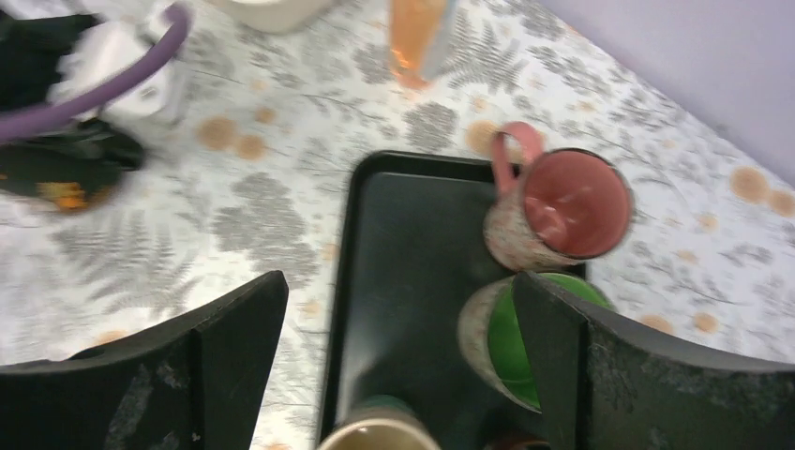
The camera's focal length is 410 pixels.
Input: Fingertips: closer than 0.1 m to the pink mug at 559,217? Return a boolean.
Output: False
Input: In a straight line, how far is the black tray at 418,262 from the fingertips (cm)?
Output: 26.0
